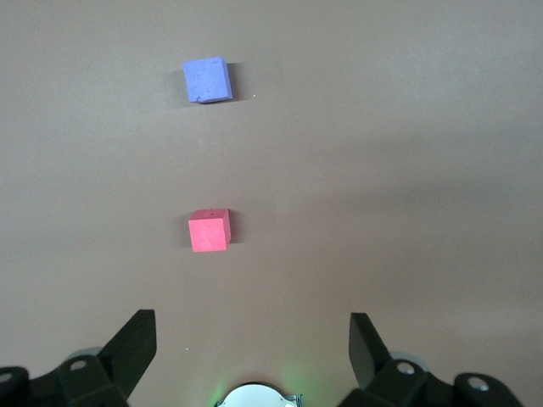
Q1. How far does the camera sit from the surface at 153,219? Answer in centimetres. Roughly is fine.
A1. roughly 62 centimeters

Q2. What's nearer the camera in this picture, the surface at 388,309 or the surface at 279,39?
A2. the surface at 279,39

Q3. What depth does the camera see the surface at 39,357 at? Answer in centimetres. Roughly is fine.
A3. roughly 70 centimeters

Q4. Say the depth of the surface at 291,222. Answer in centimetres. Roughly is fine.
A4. roughly 62 centimeters

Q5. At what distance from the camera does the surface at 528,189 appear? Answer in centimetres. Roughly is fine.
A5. roughly 60 centimeters

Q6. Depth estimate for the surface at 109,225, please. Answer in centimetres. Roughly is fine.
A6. roughly 62 centimeters

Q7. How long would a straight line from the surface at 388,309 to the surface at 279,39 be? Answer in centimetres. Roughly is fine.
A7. roughly 55 centimeters

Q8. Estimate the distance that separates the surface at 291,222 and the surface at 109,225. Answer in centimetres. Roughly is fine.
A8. roughly 35 centimeters

